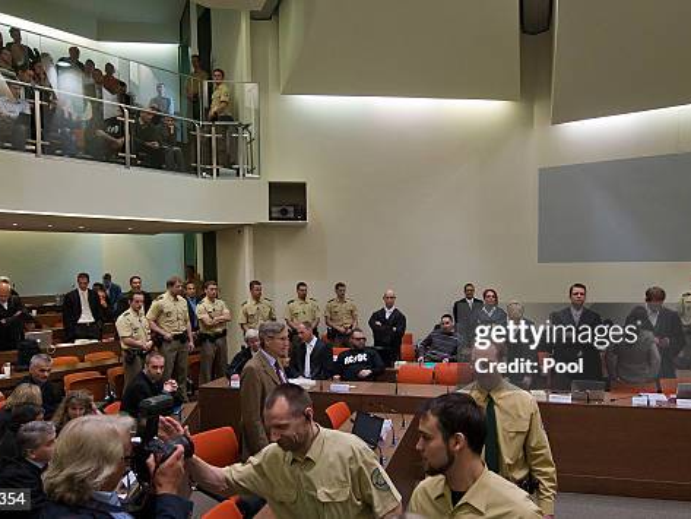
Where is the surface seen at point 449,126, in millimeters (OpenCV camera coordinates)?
(1893, -2421, 10451)

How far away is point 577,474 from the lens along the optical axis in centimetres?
496

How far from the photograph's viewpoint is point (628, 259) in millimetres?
3451

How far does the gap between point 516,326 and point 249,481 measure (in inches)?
130

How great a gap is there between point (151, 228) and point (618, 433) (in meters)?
8.92

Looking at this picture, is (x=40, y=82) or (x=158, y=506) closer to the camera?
(x=158, y=506)

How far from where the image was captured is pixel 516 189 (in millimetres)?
10207

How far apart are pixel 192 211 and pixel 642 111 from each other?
7.15 meters

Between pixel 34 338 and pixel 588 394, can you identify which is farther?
pixel 34 338

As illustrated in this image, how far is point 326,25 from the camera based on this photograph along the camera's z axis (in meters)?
9.01

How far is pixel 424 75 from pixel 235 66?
366cm

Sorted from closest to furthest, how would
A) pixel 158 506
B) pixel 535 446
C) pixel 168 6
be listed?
pixel 158 506, pixel 535 446, pixel 168 6

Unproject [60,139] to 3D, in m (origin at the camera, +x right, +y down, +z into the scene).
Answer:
(-3.58, -1.51, 7.51)

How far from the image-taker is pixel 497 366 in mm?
3086

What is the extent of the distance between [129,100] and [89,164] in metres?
1.29

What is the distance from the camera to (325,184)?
10.8 metres

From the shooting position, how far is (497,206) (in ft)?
33.9

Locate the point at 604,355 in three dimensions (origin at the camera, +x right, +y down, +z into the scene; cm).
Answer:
(236, 88, 516)

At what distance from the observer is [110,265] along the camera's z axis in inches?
559

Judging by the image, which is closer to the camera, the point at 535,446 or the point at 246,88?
the point at 535,446

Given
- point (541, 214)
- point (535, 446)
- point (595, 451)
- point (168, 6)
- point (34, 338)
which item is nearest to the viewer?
point (535, 446)

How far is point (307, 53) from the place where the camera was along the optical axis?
952cm

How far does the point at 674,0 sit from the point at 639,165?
14.4 feet
